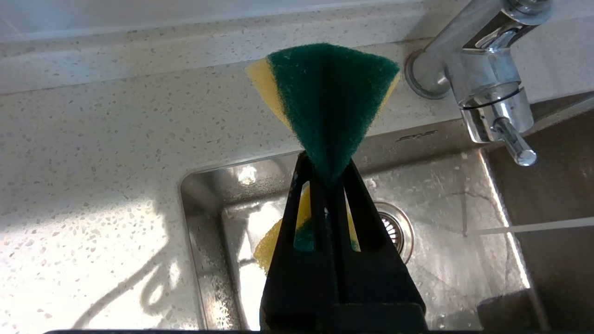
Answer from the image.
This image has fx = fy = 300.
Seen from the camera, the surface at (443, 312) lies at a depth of 48.3 centimetres.
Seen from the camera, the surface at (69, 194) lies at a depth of 22.6 centimetres.
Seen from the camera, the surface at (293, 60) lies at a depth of 8.9 centimetres.
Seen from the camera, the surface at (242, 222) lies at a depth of 46.1 centimetres.
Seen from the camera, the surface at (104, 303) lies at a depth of 21.5 centimetres.
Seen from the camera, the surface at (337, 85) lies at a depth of 8.8 centimetres.
